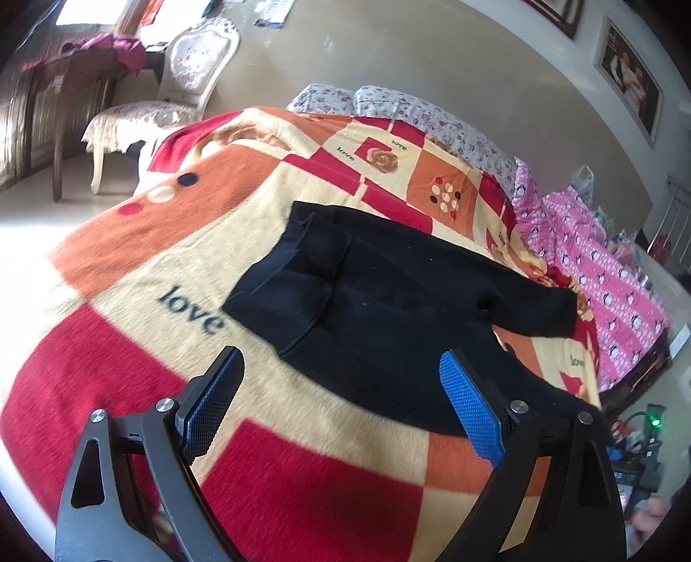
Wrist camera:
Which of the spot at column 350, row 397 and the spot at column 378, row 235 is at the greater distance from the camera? spot at column 378, row 235
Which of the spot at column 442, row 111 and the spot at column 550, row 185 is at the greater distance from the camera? spot at column 550, row 185
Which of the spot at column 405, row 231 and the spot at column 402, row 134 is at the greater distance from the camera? spot at column 402, row 134
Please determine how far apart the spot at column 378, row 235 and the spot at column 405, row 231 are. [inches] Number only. 1.6
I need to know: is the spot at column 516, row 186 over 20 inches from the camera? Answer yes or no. yes
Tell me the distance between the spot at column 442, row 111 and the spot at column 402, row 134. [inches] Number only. 11.5
